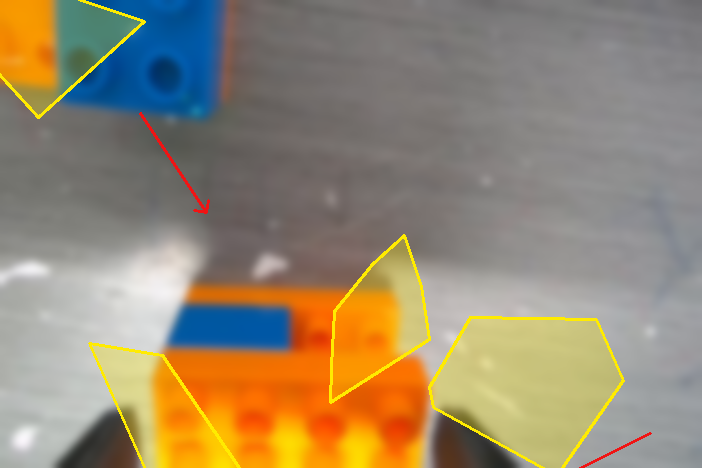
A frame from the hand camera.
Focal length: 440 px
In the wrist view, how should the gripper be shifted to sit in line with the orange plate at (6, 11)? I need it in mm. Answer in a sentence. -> I'd say 71 mm to the left and 75 mm up.
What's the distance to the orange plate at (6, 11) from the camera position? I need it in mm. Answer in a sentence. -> The depth is 103 mm.
